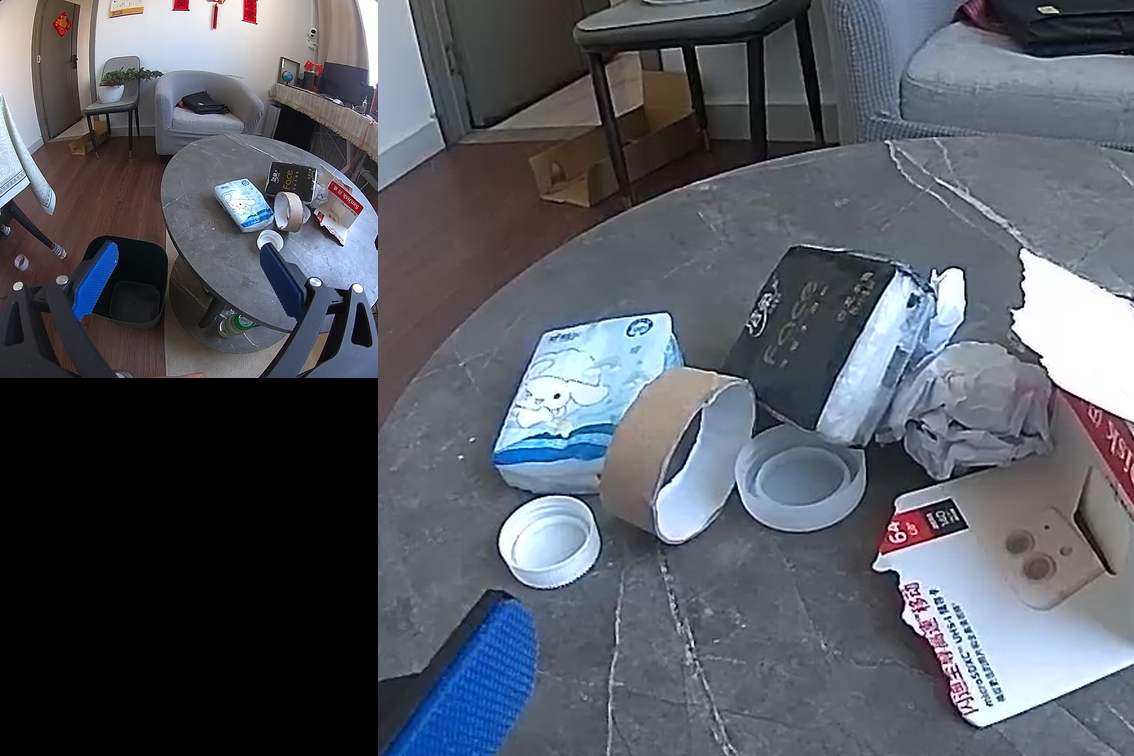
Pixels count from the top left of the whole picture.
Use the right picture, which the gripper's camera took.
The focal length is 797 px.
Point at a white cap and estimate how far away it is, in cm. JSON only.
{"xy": [546, 542], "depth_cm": 23.1}
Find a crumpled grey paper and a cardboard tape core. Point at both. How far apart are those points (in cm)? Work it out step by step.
Crumpled grey paper: at (972, 413), depth ≈ 22.0 cm
Cardboard tape core: at (672, 451), depth ≈ 21.2 cm
Gap across the image ≈ 8.3 cm
Depth gap = 22.0 - 21.2 = 0.8 cm
Straight-line distance = √(gap across the image² + depth gap²) = √(8.3² + 0.8²) = 8.3 cm
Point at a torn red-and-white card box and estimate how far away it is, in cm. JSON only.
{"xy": [1061, 559], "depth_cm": 21.0}
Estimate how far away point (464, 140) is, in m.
2.27
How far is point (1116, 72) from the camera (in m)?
1.08
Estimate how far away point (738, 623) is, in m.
0.21
